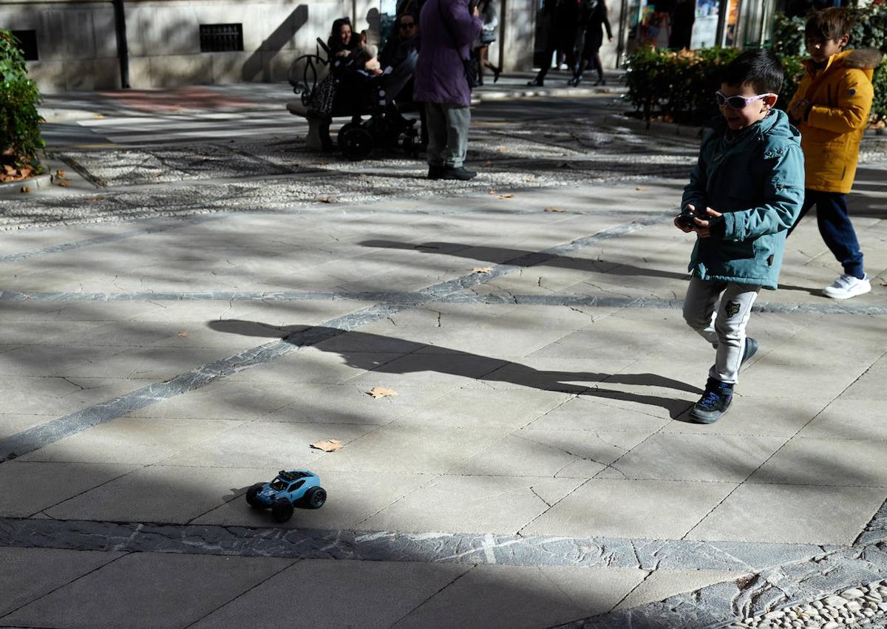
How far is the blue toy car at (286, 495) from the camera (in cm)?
370.1
